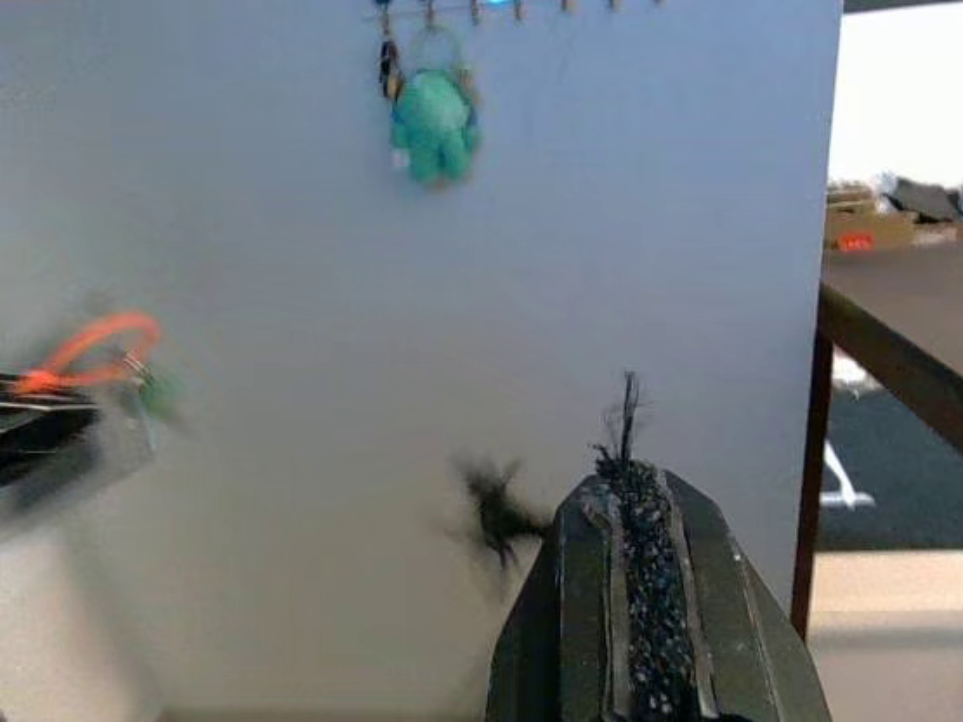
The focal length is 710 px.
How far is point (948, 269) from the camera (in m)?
0.825
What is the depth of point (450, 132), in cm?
63.1
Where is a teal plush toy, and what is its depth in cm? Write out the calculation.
Pixel: (434, 108)
Endpoints: (393, 127), (476, 127)
Size in pixels = 476 - 393 = 83 px
Physical size ~ 7.5 cm
Distance from the camera = focal length * physical size / size in pixels = 710 * 7.5 / 83 = 64.2 cm
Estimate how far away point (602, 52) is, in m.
0.618
